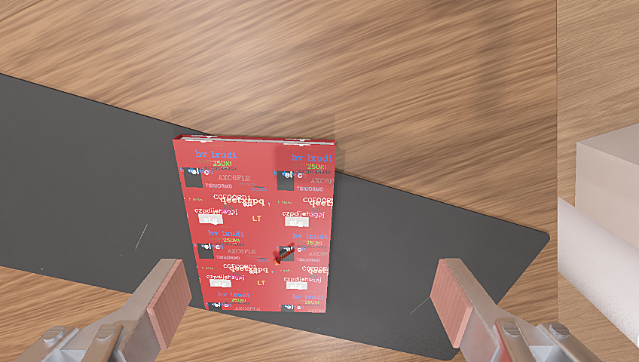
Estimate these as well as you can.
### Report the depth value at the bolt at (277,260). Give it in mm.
Close to 265 mm.

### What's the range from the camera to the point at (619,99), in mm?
Close to 1112 mm.

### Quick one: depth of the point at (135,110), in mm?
It's 226 mm away.

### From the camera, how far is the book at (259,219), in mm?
Estimated at 251 mm.

